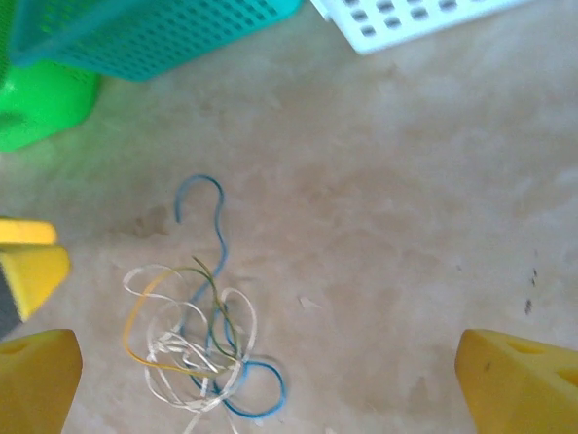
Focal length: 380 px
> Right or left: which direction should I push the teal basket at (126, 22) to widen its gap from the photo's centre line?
left
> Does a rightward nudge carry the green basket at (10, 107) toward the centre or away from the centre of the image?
toward the centre
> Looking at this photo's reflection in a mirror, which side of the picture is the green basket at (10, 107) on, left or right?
right
